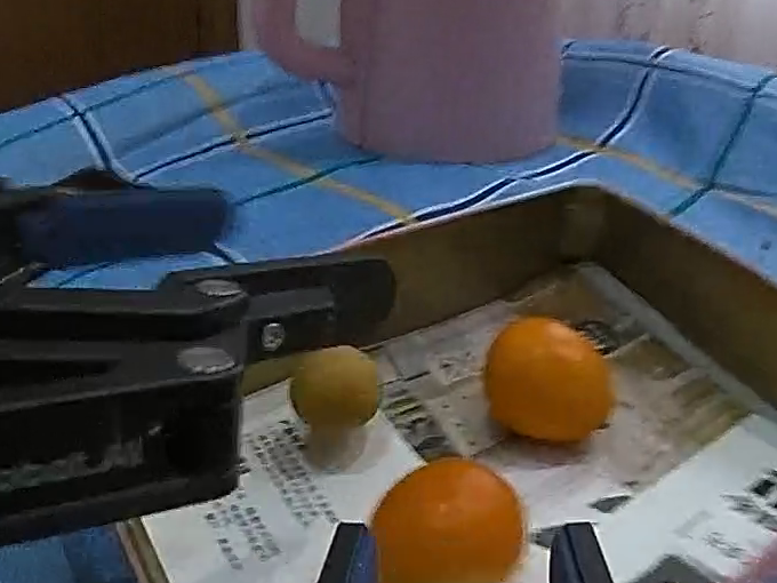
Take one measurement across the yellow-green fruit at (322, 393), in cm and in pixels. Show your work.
Physical size ≈ 2.6 cm
Opposite edges: (290, 400), (380, 382)
Apparent size = √((380 − 290)² + (400 − 382)²) = 92 px
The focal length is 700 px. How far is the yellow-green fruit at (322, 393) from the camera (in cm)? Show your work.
Distance from the camera = focal length × physical size / apparent size = 700 × 2.6 / 92 = 19.8 cm
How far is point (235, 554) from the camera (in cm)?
17.2
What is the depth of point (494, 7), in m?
0.338
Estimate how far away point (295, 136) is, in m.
0.407
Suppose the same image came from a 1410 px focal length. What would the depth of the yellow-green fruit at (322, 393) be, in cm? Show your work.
Distance from the camera = focal length × physical size / apparent size = 1410 × 2.6 / 92 = 39.8 cm
